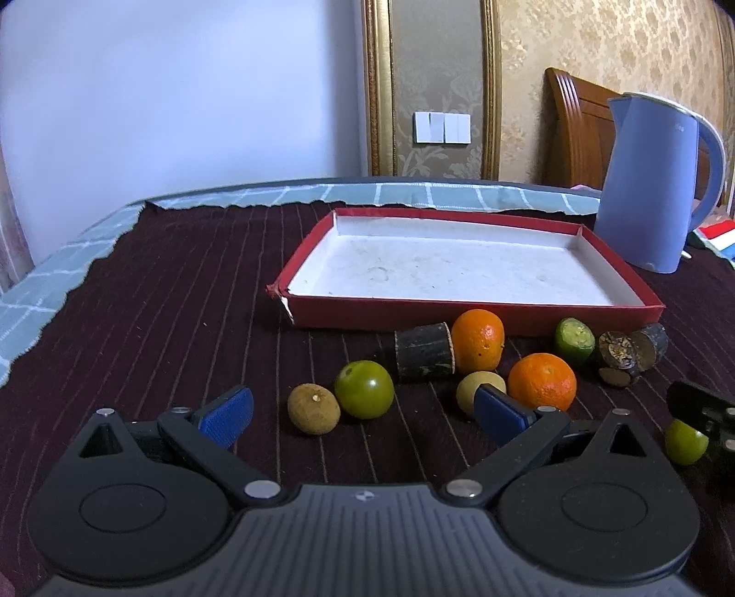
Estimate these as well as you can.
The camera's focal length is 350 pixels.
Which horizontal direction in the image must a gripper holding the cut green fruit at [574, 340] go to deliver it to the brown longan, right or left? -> left
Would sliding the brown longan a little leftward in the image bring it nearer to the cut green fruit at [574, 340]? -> no
